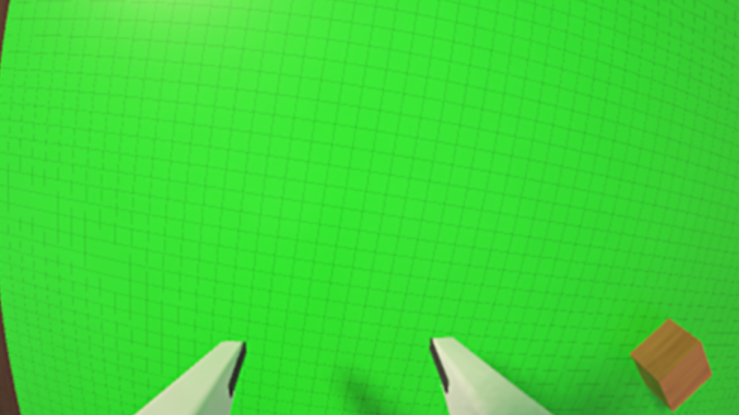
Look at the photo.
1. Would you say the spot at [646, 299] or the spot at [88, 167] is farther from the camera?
the spot at [646, 299]
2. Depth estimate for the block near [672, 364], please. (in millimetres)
approx. 202 millimetres
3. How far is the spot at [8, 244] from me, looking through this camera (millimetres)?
approx. 198 millimetres
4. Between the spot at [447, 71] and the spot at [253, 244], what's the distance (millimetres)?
approx. 118 millimetres
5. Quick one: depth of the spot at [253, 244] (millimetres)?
approx. 205 millimetres
